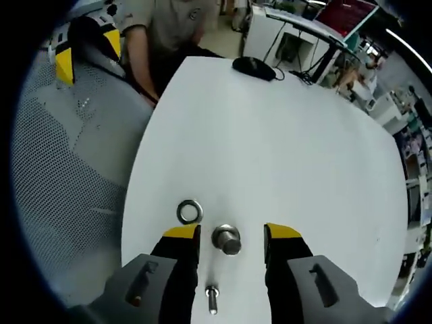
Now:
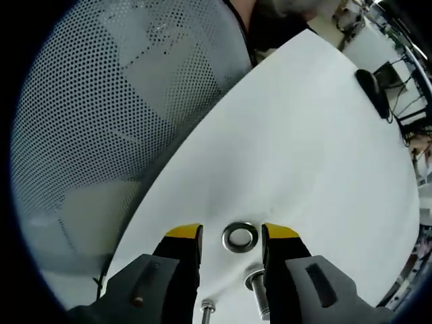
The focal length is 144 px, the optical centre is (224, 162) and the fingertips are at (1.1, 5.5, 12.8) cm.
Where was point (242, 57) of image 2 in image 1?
[144, 108]
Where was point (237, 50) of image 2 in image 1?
[138, 104]
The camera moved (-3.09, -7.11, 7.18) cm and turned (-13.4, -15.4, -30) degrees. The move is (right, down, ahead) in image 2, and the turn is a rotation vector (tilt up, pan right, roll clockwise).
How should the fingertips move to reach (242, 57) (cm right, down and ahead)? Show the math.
In image 1: (144, 108)
Lens distortion: too large to triangulate
Depth ≈ 15.0 cm
Right of the camera ≈ 2.4 cm
Down from the camera ≈ -13.9 cm
From the fingertips = (right, down, depth) - fingertips = (2.4, -13.9, 15.0) - (1.1, 5.5, 12.8) = (1.3, -19.4, 2.2) cm
If I closed now, would that point be between the fingertips? no
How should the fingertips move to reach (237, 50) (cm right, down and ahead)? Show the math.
In image 1: (138, 104)
Lens distortion: too large to triangulate
Depth ≈ 13.9 cm
Right of the camera ≈ 1.6 cm
Down from the camera ≈ -14.0 cm
From the fingertips = (right, down, depth) - fingertips = (1.6, -14.0, 13.9) - (1.1, 5.5, 12.8) = (0.5, -19.5, 1.1) cm
If I closed now, would that point be between the fingertips? no
